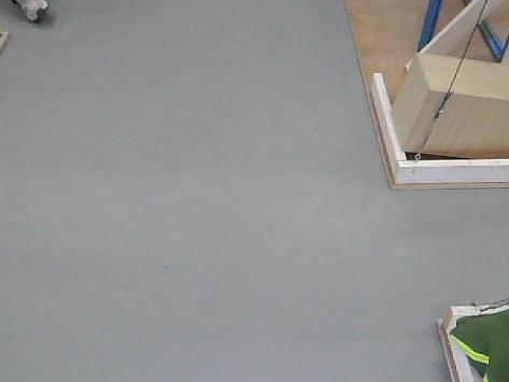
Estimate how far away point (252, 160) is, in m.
1.90
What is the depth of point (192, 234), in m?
1.68
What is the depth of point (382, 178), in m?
1.83
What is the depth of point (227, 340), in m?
1.44
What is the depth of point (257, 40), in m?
2.48
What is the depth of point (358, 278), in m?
1.56
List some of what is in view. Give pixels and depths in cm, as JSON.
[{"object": "white diagonal wooden brace", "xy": [490, 1], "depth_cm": 195.8}, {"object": "beige wooden box", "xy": [442, 102], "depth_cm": 166.4}]
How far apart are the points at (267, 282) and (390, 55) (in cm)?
131.4
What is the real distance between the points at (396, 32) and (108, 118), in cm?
135.8
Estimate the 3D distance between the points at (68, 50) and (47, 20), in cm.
34.6
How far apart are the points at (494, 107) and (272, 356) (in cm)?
104.3
